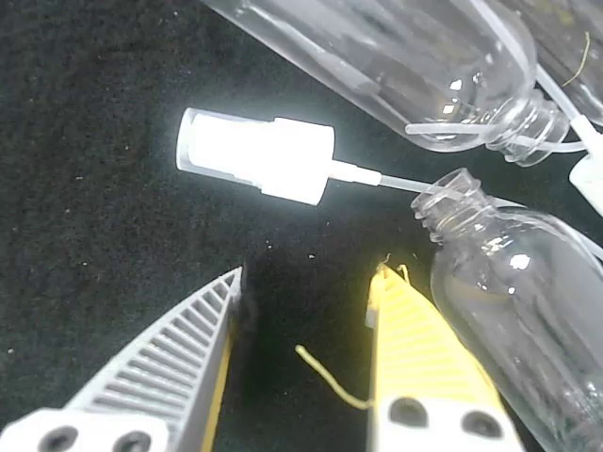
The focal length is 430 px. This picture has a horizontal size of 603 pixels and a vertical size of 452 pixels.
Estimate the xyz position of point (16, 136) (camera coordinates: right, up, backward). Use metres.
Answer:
(-0.095, 0.029, -0.147)

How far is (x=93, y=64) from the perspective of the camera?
0.486 feet

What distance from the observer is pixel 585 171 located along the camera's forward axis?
0.463ft

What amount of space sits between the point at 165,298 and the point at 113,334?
0.021 metres

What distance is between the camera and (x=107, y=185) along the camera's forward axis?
0.476 ft

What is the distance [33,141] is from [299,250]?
0.099m

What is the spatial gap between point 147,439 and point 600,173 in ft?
0.489

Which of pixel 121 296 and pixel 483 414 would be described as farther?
pixel 121 296

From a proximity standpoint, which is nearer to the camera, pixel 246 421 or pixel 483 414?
pixel 483 414

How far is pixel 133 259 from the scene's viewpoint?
0.482 feet

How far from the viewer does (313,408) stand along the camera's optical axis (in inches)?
5.85

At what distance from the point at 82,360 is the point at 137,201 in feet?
0.185

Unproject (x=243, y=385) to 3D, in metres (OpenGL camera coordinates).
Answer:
(-0.017, -0.057, -0.147)

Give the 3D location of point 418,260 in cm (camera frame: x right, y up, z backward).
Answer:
(4.5, -1.4, -15.2)

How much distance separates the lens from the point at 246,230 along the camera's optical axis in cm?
14.6

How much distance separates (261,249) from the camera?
147 millimetres

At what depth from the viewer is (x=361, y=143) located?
0.152 metres

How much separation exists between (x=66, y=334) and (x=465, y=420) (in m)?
0.127

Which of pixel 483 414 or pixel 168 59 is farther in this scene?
pixel 168 59

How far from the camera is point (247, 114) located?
0.151 meters

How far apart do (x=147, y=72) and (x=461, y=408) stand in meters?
0.136
